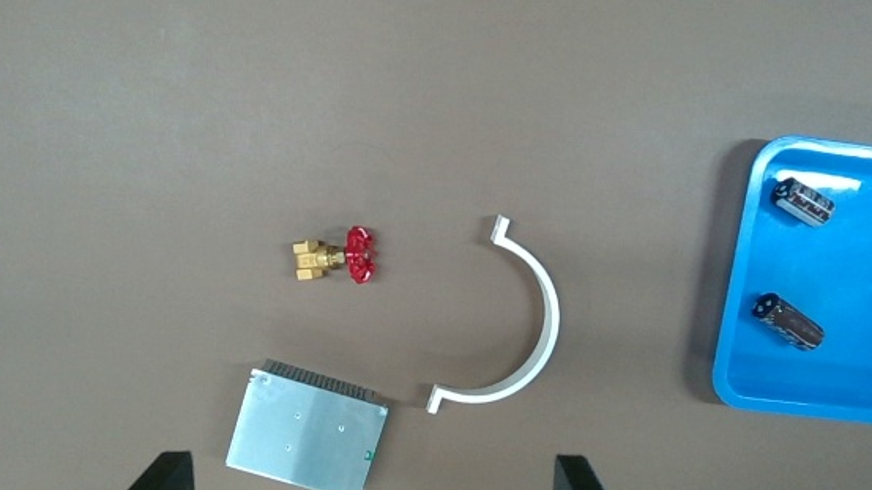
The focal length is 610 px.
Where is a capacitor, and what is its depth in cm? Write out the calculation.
Pixel: (773, 309)
Opposite edges: (759, 300), (818, 344)
Size in pixels = √((818 − 759)² + (344 − 300)²) = 74 px
Real size ≈ 6.6 cm
Distance = focal length × real size / size in pixels = 610 × 6.6 / 74 = 54.4 cm
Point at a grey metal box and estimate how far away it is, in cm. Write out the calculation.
Pixel: (309, 427)
Opposite edges: (240, 410), (376, 449)
Size in pixels = √((376 − 240)² + (449 − 410)²) = 141 px
Real size ≈ 13.0 cm
Distance = focal length × real size / size in pixels = 610 × 13.0 / 141 = 56.2 cm
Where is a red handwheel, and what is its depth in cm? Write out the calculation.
Pixel: (360, 251)
Opposite edges: (360, 227), (360, 282)
Size in pixels = 282 − 227 = 55 px
Real size ≈ 4.9 cm
Distance = focal length × real size / size in pixels = 610 × 4.9 / 55 = 54.3 cm
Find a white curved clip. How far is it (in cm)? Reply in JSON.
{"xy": [524, 375], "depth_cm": 58.1}
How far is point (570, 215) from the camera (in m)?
0.586
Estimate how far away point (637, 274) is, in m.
0.597
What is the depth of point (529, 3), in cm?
56.0
